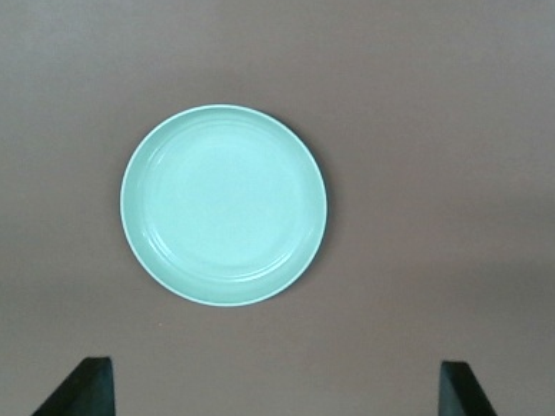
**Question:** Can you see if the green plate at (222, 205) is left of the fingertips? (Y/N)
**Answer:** Y

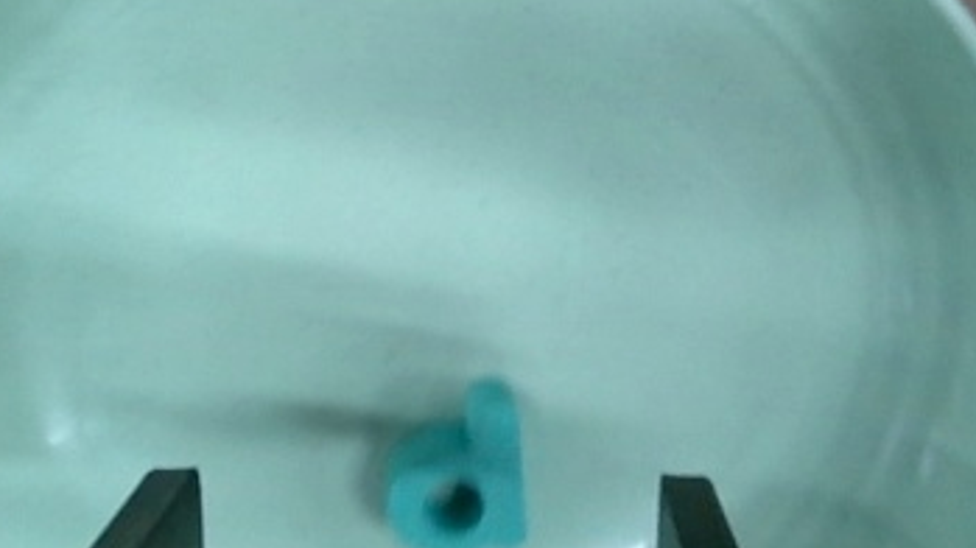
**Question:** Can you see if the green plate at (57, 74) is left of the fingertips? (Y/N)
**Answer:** Y

